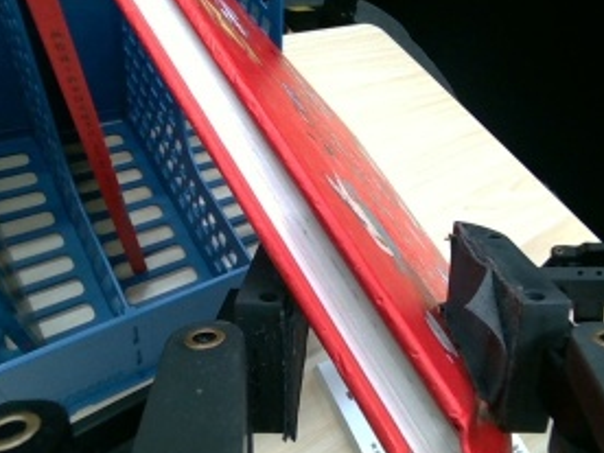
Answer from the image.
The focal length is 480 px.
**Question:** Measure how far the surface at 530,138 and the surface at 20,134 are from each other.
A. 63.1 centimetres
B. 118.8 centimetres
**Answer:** B

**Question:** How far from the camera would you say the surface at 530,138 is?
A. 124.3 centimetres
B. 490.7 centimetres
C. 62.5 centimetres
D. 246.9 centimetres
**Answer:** A

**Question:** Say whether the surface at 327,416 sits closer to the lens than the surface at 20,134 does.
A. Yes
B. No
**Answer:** A

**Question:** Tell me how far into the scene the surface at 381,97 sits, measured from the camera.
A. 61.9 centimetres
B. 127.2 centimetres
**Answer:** A

